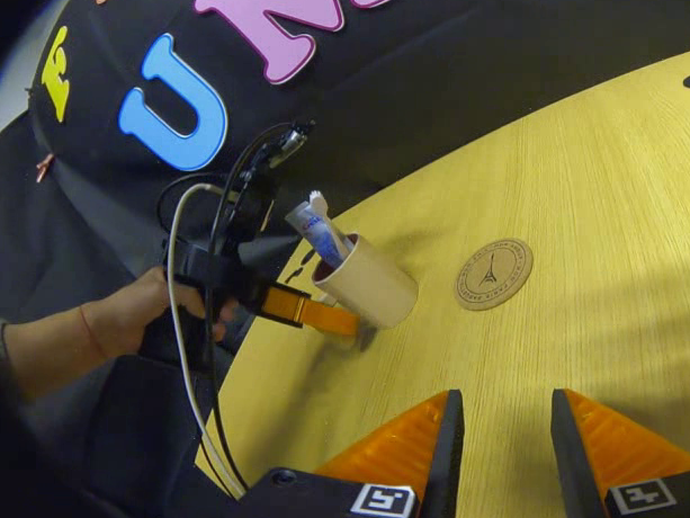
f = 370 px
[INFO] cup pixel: (368,283)
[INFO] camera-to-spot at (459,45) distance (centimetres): 44.5
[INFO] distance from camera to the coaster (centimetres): 32.5
